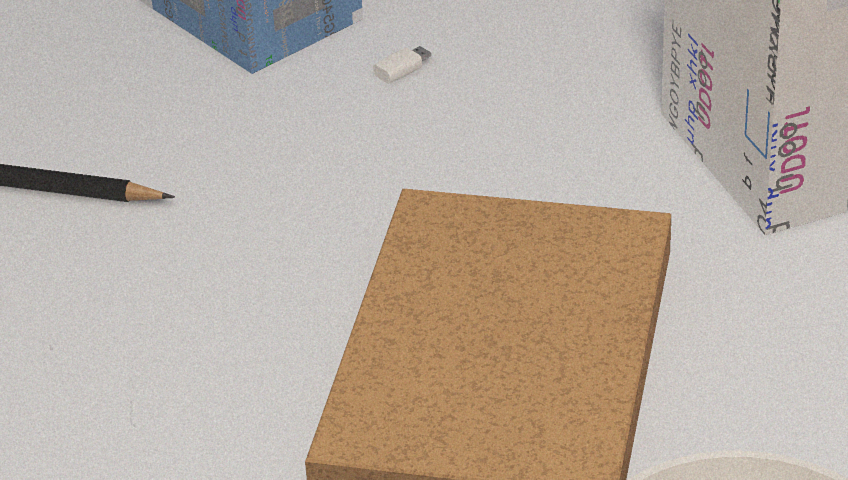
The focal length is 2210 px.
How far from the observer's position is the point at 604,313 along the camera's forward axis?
789 mm

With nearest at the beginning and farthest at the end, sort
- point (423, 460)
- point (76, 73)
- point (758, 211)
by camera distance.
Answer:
point (423, 460) → point (758, 211) → point (76, 73)

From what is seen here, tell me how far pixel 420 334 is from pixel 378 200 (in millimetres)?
110

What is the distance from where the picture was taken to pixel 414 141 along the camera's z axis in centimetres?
91.1

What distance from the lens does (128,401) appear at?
2.599 ft

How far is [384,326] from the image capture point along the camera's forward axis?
78.8cm

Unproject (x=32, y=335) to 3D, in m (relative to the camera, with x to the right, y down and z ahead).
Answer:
(-0.146, 0.036, 0.823)

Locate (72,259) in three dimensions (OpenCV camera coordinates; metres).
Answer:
(-0.136, 0.008, 0.858)

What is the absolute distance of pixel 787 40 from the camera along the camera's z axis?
31.44 inches

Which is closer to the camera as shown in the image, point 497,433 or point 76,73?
point 497,433

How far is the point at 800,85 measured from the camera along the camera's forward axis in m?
0.814

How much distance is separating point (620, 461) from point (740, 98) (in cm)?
17.8

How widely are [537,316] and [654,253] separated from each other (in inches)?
2.20

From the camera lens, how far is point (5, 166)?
89.5cm

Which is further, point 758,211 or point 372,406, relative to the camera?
point 758,211

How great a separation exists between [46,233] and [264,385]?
0.131 metres

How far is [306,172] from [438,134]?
0.059 metres

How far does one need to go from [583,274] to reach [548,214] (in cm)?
3.8

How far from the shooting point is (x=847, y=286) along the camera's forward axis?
827 millimetres

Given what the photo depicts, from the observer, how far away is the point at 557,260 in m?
0.814

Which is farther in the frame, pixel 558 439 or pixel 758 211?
pixel 758 211

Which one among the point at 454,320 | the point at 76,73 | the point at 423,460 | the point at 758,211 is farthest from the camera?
the point at 76,73

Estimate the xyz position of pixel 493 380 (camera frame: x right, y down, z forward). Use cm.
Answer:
(2.4, 4.8, 76.3)
